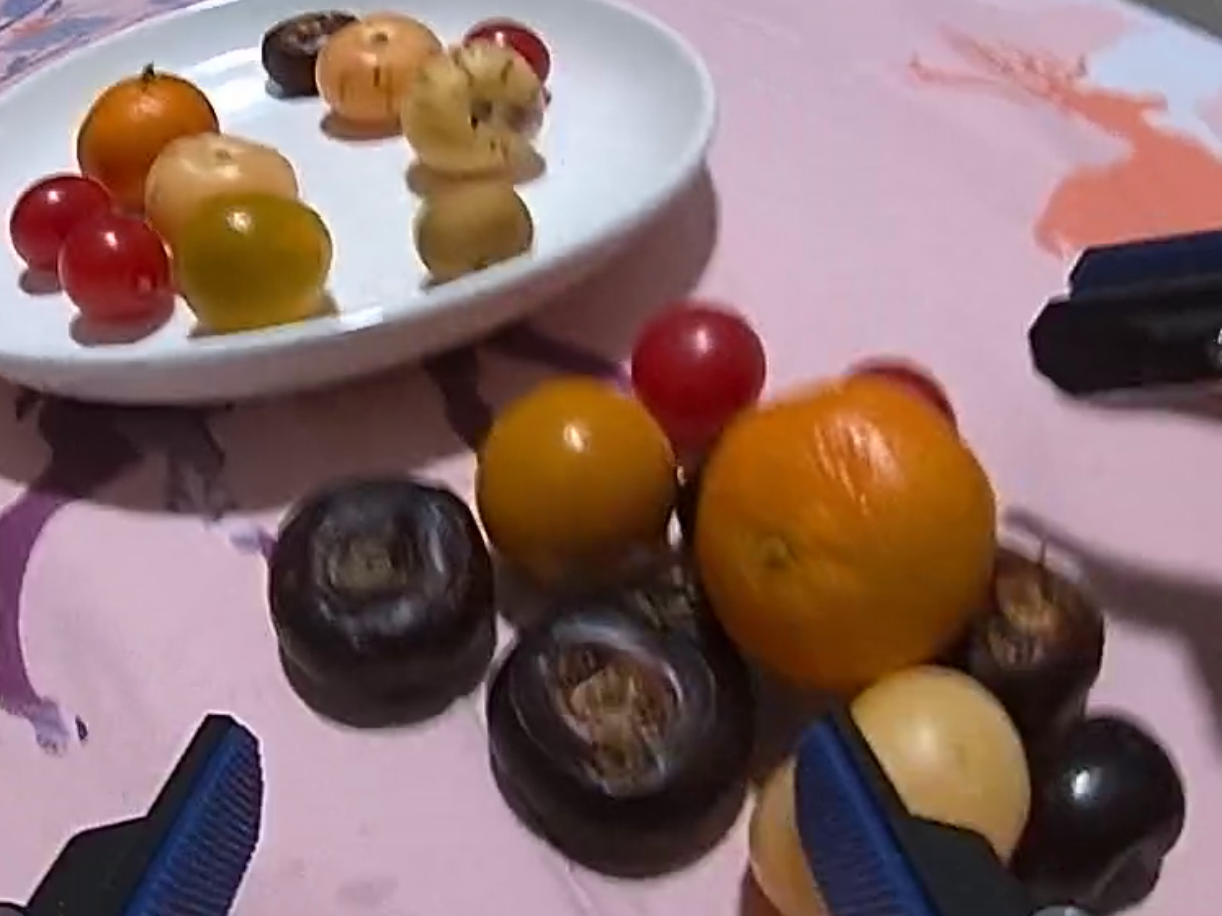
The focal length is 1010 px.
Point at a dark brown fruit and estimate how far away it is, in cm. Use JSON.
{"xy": [380, 576], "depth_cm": 17.2}
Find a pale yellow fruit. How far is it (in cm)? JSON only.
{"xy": [934, 731], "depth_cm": 12.4}
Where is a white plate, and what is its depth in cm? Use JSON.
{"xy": [625, 133], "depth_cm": 29.5}
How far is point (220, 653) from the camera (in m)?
0.18
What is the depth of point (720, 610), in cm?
15.1
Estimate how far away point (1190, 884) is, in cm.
13.5
